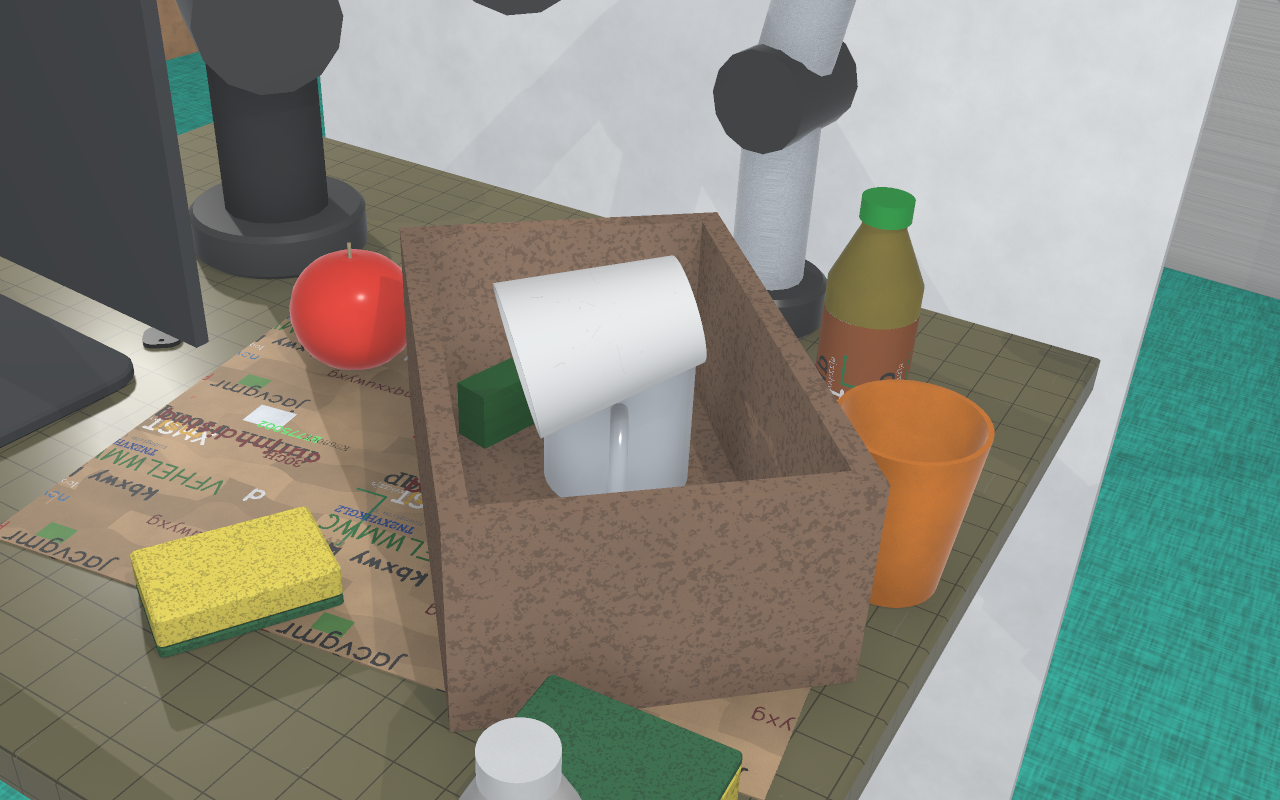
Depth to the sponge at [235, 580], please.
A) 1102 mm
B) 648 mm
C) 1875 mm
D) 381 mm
B

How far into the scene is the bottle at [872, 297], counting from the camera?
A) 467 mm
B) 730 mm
B

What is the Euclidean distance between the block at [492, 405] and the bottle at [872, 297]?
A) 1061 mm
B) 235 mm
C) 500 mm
B

